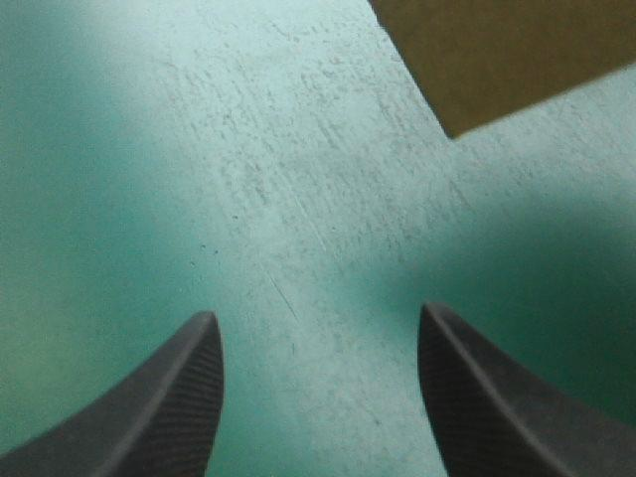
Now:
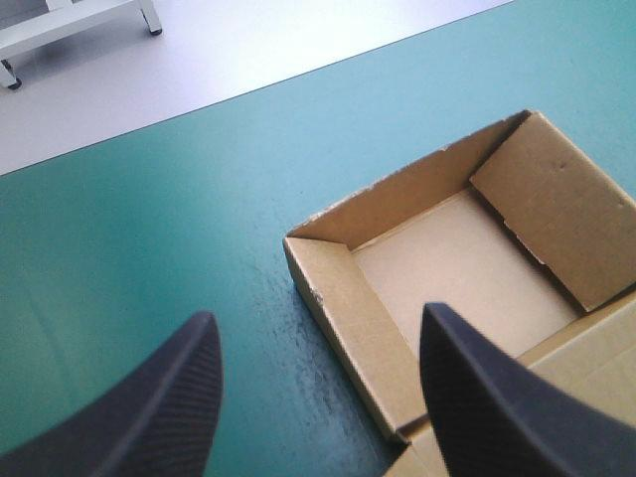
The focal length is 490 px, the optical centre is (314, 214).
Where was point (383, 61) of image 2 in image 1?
out of view
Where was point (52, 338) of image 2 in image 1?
out of view
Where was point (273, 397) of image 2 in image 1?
[191, 191]
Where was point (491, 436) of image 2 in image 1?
on the gripper
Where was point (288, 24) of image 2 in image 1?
out of view
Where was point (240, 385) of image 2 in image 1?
[149, 181]
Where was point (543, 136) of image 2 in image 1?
out of view
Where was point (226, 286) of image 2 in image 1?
[134, 85]
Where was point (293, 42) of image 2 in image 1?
out of view
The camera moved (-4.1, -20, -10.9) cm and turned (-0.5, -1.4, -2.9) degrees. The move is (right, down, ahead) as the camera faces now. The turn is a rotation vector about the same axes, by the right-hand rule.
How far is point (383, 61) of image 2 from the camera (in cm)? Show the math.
Match in image 1: out of view, so can't triangulate
Depth by eye ≈ 68.5 cm
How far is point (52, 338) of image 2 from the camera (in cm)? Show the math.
Match in image 1: out of view, so can't triangulate
Depth by eye ≈ 52.0 cm
